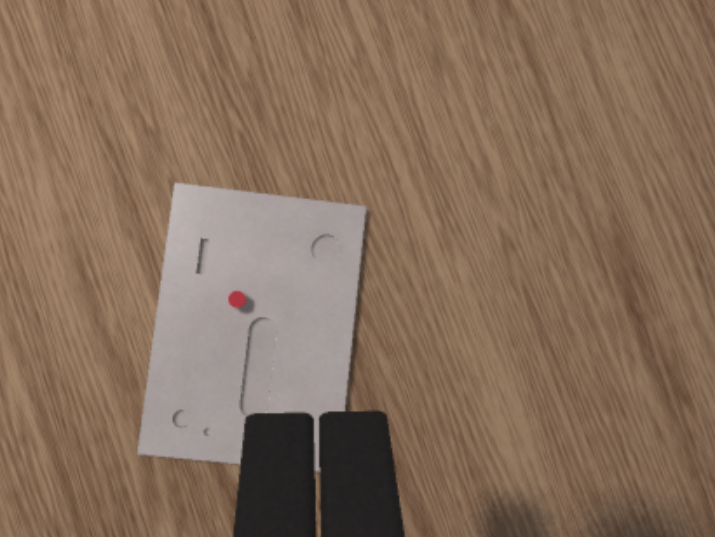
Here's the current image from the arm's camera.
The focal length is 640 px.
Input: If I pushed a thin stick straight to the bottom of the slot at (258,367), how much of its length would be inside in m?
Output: 0.004m
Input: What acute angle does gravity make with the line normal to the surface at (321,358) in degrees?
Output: 0°
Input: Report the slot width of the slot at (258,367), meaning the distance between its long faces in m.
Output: 0.015m
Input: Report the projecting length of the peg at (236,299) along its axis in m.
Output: 0.012m
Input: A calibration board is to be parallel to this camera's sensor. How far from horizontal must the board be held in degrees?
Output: 9°
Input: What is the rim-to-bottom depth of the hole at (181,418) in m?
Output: 0.004m
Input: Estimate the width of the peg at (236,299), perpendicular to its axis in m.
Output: 0.009m
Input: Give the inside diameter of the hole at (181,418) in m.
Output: 0.009m
